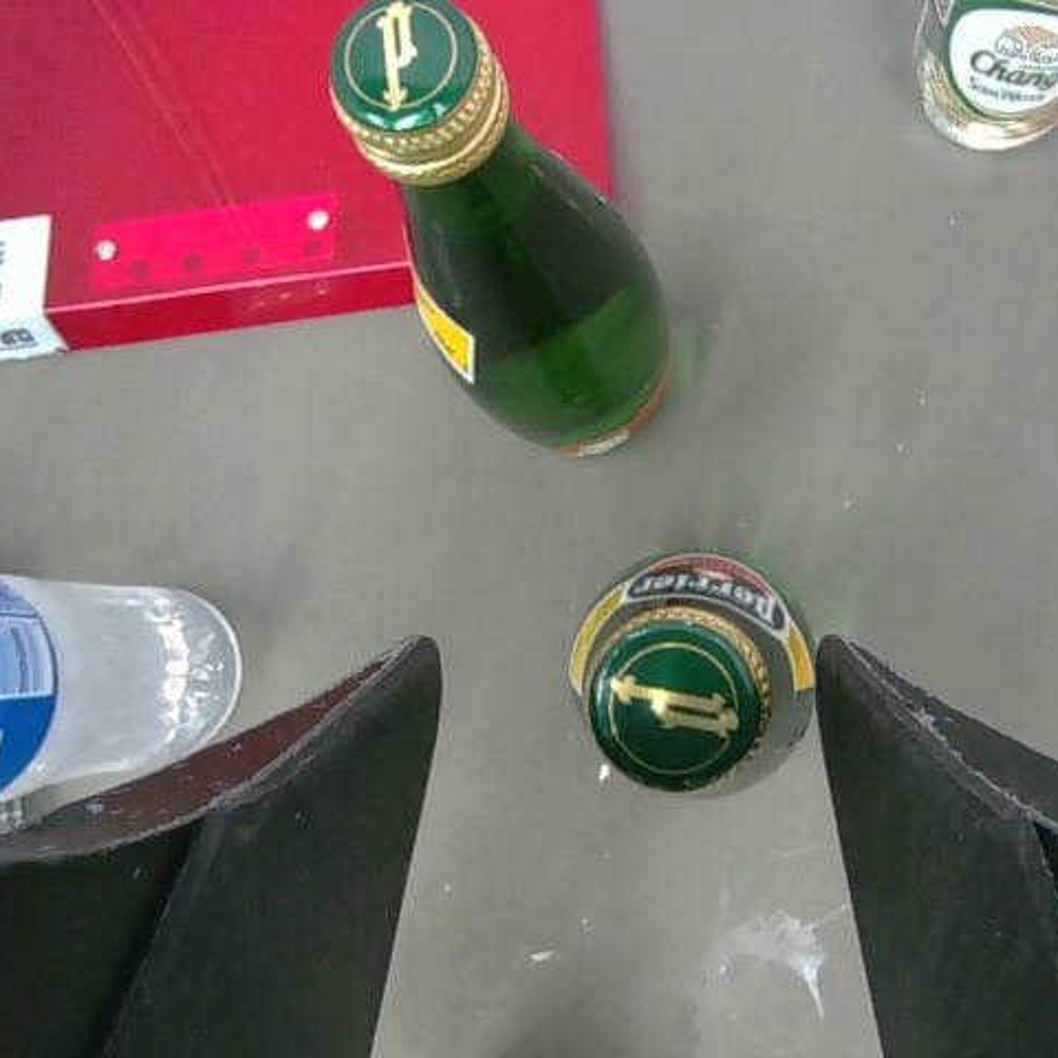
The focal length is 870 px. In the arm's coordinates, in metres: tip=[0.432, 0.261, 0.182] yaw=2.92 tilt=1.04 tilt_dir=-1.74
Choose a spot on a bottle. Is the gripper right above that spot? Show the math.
Bottle: at (538, 292)
Going straight down, the gripper lands at: (626, 653)
Offset right in the image: about -0.025 m
Offset up in the image: about 0.084 m
Image right, in the arm's axes = (cos(yaw), sin(yaw)) = (cos(2.92), sin(2.92)) = (-0.976, 0.220)
Image up, in the arm's axes = (-sin(yaw), cos(yaw)) = (-0.220, -0.976)
Move = offset right * image right + offset up * image up = -0.025 * (-0.976, 0.220) + 0.084 * (-0.220, -0.976) = (0.006, -0.087) m
New position = tip + move = (0.432, 0.261) + (0.006, -0.087) = (0.438, 0.174) m
Distance to move = sqrt(0.006^2 + (-0.087)^2) = 0.087 m
Lined up (within 0.02 m)? 0.087 >= 0.02, so no
